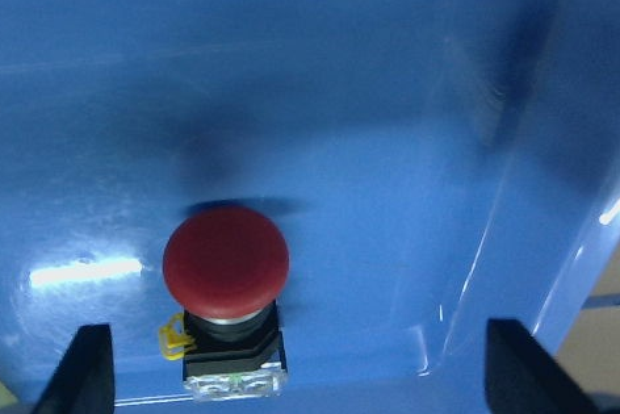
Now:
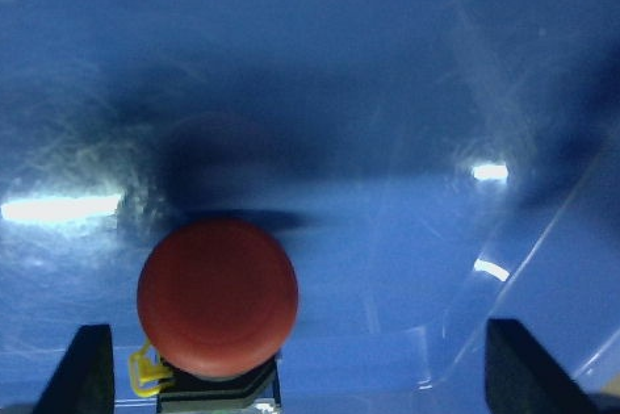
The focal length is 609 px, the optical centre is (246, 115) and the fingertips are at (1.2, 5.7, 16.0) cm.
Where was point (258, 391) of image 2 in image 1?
[265, 353]
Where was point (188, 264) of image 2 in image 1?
[199, 238]
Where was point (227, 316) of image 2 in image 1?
[232, 273]
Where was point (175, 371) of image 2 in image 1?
[196, 334]
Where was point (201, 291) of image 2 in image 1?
[211, 257]
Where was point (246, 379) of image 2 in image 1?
[254, 339]
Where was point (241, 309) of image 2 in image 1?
[242, 268]
